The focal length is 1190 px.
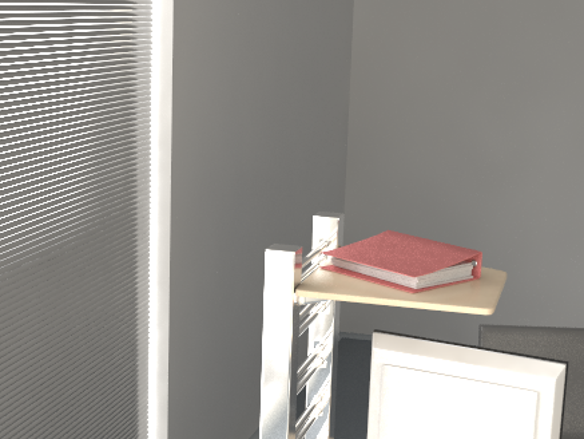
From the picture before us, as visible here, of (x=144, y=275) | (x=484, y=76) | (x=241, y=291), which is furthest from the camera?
(x=484, y=76)

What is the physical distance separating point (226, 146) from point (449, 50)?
100 inches

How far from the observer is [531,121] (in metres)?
7.10

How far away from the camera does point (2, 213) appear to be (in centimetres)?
336

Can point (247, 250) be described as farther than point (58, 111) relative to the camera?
Yes

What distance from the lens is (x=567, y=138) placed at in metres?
7.06

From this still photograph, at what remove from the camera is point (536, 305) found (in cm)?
728

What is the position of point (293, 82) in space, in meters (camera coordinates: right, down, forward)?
(0.01, -0.69, 6.02)

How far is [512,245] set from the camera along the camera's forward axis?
725cm

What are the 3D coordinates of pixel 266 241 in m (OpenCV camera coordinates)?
(-0.12, 0.11, 5.78)

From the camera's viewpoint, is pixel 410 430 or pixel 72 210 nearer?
pixel 410 430

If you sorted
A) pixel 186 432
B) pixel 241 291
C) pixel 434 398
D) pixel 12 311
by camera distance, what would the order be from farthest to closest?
pixel 241 291
pixel 186 432
pixel 12 311
pixel 434 398

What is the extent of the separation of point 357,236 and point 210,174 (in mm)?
2753

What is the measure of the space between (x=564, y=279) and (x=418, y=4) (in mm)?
1894

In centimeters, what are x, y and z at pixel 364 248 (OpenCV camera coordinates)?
(19, 7, 306)

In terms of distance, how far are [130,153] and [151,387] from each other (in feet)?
3.14

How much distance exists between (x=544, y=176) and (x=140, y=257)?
3.46 meters

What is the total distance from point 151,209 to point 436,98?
3170mm

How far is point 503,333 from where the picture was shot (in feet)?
13.5

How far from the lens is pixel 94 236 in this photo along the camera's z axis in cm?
397

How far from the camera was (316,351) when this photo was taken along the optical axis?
3260 millimetres

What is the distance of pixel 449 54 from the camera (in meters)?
7.16

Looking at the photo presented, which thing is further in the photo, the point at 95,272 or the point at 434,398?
the point at 95,272
